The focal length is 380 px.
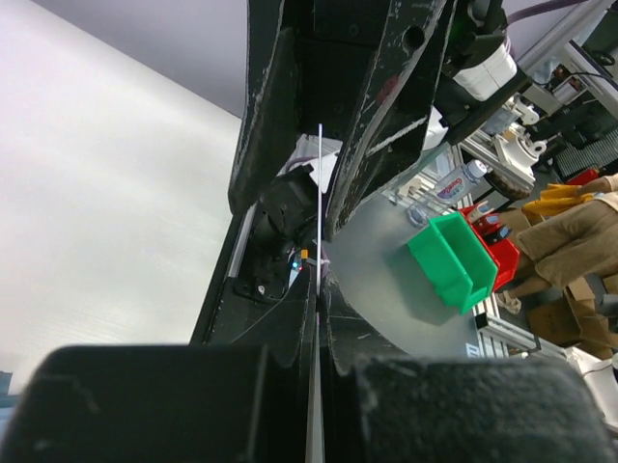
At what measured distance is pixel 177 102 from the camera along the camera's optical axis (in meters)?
0.644

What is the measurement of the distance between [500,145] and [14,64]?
1.278 m

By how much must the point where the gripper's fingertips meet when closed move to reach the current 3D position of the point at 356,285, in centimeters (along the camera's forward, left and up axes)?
(49.1, -7.2, -7.2)

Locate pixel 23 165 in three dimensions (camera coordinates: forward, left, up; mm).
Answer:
(447, 348, 80)

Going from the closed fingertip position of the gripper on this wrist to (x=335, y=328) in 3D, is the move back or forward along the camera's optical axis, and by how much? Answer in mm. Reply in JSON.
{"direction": "back", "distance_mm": 62}

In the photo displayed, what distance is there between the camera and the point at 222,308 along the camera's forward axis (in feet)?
1.604

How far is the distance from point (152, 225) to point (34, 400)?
505 millimetres

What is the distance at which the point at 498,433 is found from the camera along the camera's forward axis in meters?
0.029

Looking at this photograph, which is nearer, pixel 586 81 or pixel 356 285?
pixel 356 285

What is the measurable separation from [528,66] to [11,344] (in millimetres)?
899

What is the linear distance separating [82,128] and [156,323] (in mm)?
296

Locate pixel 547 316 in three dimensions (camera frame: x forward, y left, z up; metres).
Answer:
(2.543, -1.594, -0.578)

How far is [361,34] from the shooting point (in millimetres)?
168

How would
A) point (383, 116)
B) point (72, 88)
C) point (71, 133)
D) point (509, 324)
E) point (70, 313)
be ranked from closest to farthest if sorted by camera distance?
point (383, 116), point (70, 313), point (71, 133), point (72, 88), point (509, 324)

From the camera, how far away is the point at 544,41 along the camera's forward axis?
68.7cm

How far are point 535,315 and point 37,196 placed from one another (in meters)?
2.947

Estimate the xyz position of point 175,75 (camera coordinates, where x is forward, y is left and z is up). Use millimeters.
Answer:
(722, 267, 302)

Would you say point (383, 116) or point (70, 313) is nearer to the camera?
point (383, 116)

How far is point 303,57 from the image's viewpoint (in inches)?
7.18

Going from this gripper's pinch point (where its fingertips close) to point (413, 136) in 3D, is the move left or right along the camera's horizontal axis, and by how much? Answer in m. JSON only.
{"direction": "right", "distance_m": 0.047}

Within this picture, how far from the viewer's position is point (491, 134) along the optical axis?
1.274 m

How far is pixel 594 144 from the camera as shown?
430.1 cm

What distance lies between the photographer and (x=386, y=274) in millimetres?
697

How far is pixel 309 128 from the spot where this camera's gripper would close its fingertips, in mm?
95

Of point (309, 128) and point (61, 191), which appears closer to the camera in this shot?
point (309, 128)

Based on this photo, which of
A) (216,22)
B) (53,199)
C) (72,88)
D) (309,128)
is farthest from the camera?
(216,22)

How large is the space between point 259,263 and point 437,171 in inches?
26.00
